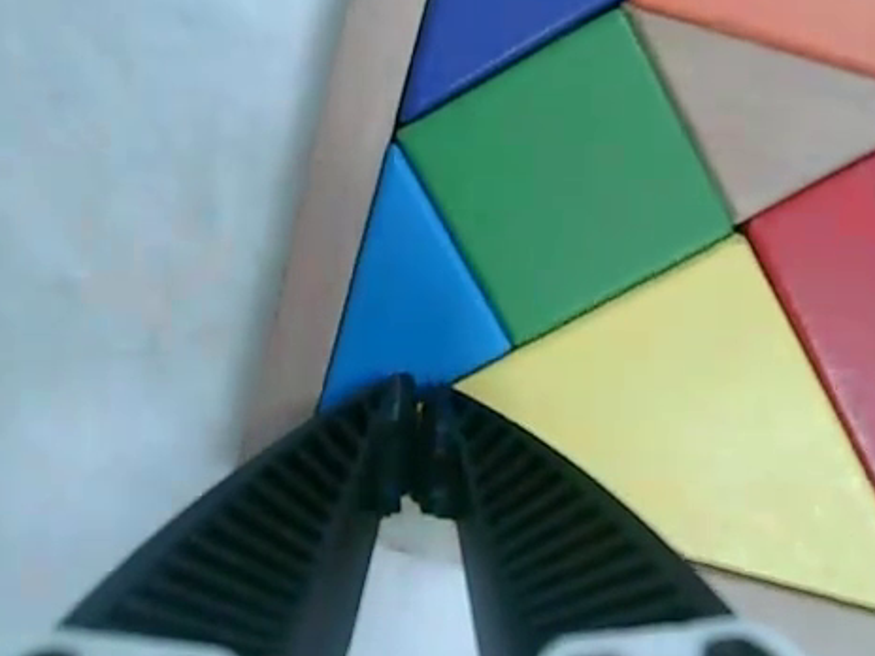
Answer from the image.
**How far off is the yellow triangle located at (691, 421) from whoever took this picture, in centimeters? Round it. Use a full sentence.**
Relative to the camera, the yellow triangle located at (691, 421) sits at a depth of 13cm.

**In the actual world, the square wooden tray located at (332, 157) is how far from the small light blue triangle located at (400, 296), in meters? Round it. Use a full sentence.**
Between the square wooden tray located at (332, 157) and the small light blue triangle located at (400, 296), the distance is 0.02m.

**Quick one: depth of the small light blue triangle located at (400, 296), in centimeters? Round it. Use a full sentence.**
Measured from the camera, the small light blue triangle located at (400, 296) is 13cm away.

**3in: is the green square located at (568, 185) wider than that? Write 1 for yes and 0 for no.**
0

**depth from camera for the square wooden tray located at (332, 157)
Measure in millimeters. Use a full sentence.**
The square wooden tray located at (332, 157) lies at roughly 122mm from the camera.

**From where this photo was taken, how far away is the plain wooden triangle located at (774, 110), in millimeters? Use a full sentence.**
The plain wooden triangle located at (774, 110) lies at roughly 119mm from the camera.

